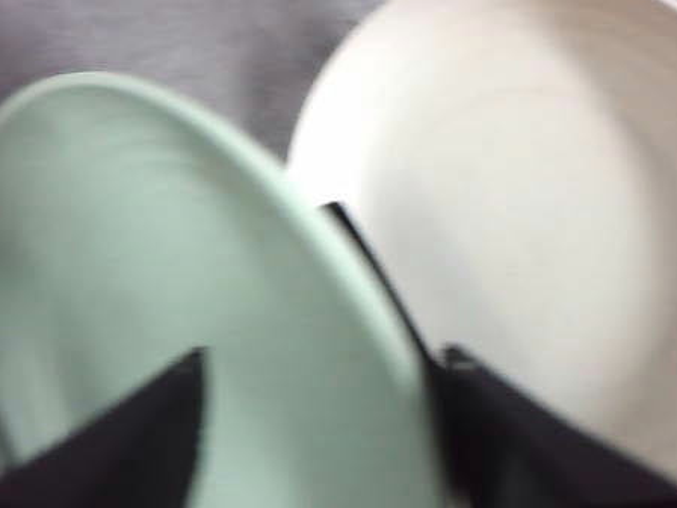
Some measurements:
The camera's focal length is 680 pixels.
[request] Looking at this photo, would you say the spot at <649, 138> is nearer to the camera than the spot at <547, 221>?
(A) Yes
(B) No
[reply] (A) Yes
[request] How far back from the lens is the spot at <532, 295>?
(A) 0.126 m
(B) 0.255 m
[reply] (B) 0.255 m
[request] Determine whether the spot at <233, 451> is positioned at a distance of less than 0.07 m from the camera.
(A) No
(B) Yes
[reply] (A) No
[request] What depth does the camera see the spot at <245, 176> at?
(A) 0.076 m
(B) 0.278 m
(C) 0.146 m
[reply] (C) 0.146 m
